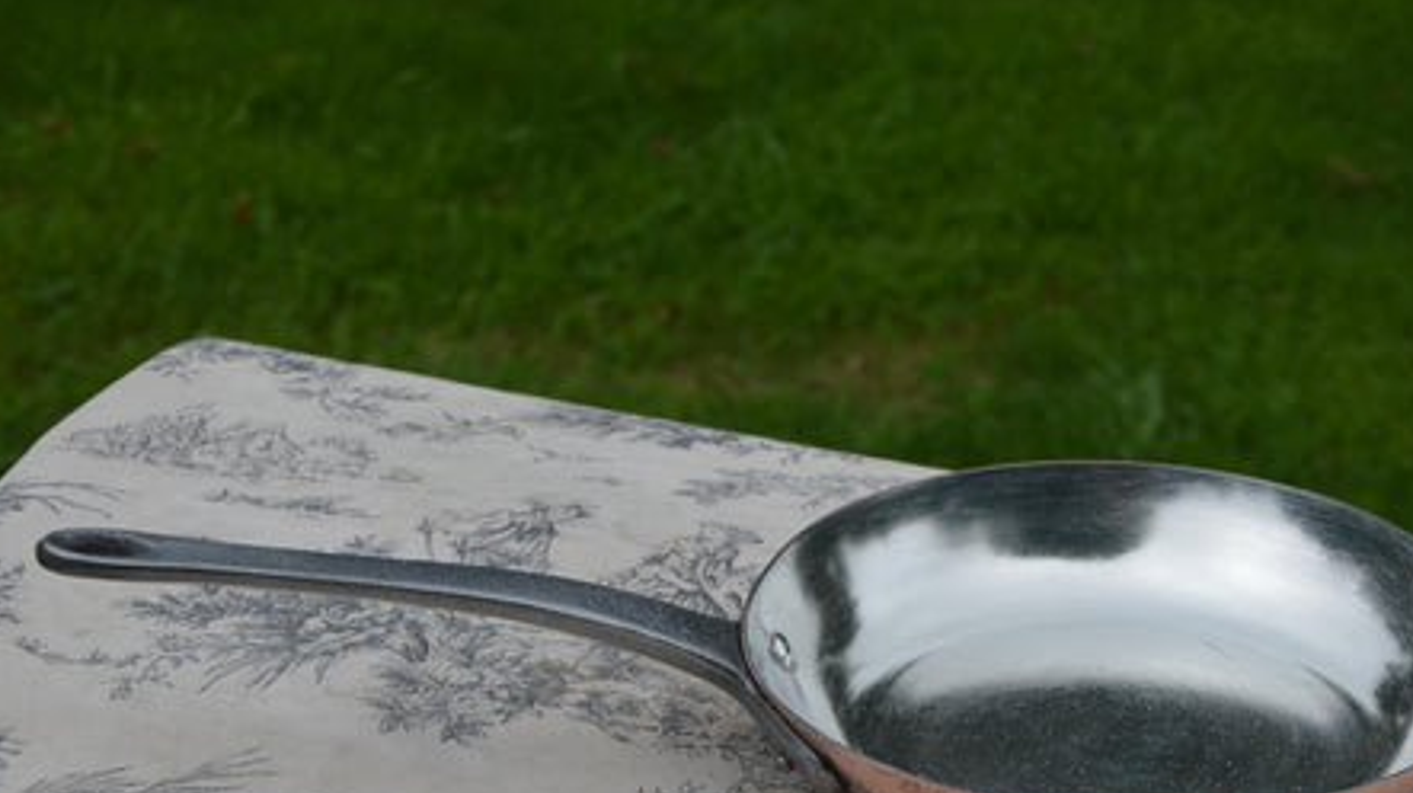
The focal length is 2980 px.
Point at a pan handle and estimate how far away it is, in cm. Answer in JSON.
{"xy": [439, 593], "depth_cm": 91.2}
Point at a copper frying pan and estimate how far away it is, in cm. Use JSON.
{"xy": [1037, 657], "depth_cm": 97.9}
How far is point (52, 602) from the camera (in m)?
1.020
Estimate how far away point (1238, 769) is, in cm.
92.2
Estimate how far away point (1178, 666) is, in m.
0.973
